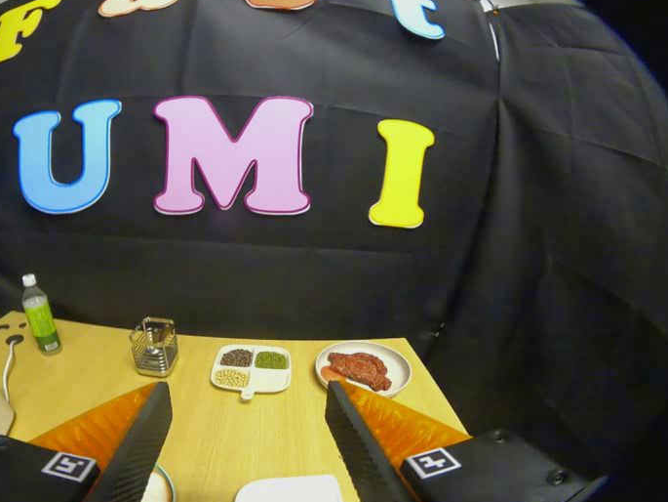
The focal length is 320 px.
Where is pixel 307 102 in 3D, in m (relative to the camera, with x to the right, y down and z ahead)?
(-0.039, -0.385, 0.652)

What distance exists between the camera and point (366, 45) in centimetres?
65.1

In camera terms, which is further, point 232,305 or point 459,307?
point 459,307

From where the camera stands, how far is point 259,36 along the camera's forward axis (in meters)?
0.580

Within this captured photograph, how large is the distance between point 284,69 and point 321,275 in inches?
22.45

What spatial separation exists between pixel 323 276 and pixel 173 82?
0.640m

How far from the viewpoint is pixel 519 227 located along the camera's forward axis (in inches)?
30.71

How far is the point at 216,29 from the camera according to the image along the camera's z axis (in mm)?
546

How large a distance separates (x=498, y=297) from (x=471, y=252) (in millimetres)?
171

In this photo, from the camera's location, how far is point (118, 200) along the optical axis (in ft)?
1.966

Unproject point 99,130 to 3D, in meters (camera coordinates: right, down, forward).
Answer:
(-0.510, -0.334, 0.539)

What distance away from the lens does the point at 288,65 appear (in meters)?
0.619

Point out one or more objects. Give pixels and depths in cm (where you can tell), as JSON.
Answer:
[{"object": "small glass holder", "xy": [154, 347]}, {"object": "green bottle", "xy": [41, 317], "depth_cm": 43.7}, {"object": "wooden table", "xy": [214, 447], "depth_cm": 36.6}]

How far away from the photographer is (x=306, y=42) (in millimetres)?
613

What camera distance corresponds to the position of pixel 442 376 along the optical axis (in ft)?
3.064

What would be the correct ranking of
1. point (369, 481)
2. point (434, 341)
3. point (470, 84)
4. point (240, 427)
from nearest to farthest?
point (369, 481) → point (240, 427) → point (470, 84) → point (434, 341)

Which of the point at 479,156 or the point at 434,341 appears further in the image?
the point at 434,341

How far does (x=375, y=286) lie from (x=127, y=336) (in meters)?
0.646
